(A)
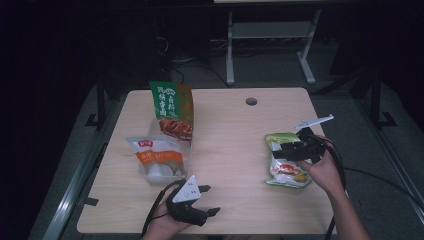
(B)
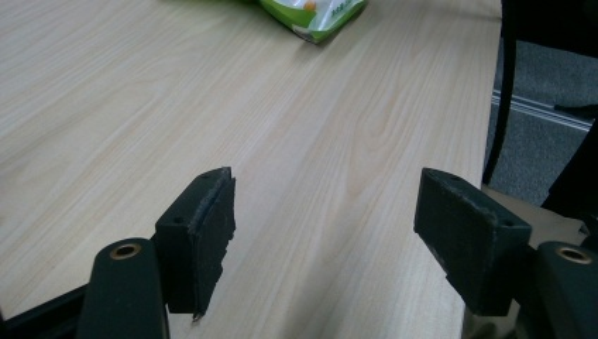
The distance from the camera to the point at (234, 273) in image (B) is 15.2 centimeters.
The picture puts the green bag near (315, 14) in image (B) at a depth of 24.9 centimeters.
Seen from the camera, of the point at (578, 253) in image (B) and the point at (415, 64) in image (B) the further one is the point at (415, 64) in image (B).
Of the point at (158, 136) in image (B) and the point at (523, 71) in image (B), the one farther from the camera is the point at (523, 71) in image (B).
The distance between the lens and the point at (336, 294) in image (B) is 14.7 centimeters.
